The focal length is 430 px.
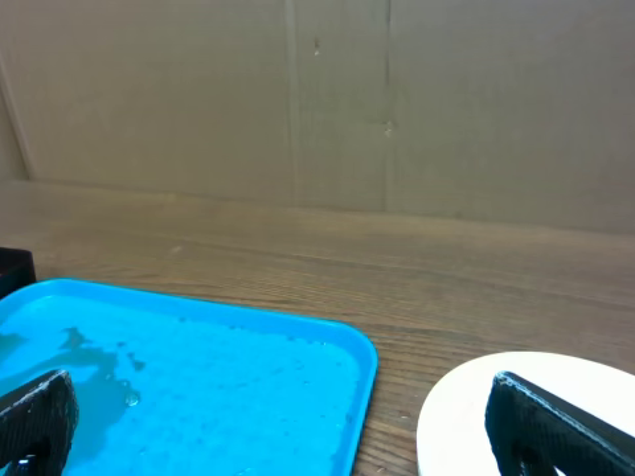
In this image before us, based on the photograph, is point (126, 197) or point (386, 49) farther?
point (126, 197)

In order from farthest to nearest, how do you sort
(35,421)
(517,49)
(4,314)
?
(517,49)
(4,314)
(35,421)

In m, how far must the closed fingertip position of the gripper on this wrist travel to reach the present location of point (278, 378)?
0.266

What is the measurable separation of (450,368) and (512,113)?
343 mm

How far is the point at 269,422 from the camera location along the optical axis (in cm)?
30.8

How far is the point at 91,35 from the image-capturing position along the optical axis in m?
0.720

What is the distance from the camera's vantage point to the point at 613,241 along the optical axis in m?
0.532

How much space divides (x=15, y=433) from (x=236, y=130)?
0.662 meters

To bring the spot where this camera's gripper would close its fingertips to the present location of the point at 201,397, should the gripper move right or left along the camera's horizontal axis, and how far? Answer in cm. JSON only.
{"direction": "left", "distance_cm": 8.2}

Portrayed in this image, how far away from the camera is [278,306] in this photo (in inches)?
17.49

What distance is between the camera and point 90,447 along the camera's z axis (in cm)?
29.1

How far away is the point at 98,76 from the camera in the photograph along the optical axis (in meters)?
0.752

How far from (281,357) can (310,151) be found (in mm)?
375

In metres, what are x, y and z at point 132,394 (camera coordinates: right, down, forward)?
(-0.149, 0.127, 0.335)

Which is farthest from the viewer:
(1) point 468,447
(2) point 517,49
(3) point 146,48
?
(3) point 146,48

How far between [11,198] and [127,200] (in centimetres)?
28.2

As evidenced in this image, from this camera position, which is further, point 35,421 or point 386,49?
point 386,49

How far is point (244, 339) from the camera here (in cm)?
39.4

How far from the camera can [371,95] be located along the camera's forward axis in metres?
0.595

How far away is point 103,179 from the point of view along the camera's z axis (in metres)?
0.856

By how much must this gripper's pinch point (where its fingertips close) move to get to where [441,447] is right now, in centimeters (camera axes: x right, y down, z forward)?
(7.8, 8.4, 15.5)

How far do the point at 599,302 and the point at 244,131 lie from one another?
0.520m

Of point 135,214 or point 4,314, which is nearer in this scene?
point 4,314

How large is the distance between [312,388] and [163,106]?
0.585 meters

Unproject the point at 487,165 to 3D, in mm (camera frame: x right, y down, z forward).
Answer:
(219, -94, 577)

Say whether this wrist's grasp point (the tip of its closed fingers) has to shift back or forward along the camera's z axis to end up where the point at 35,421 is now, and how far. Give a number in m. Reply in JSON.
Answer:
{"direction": "back", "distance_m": 0.019}

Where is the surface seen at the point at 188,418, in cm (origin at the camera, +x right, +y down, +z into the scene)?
(-9.6, 13.5, 31.2)
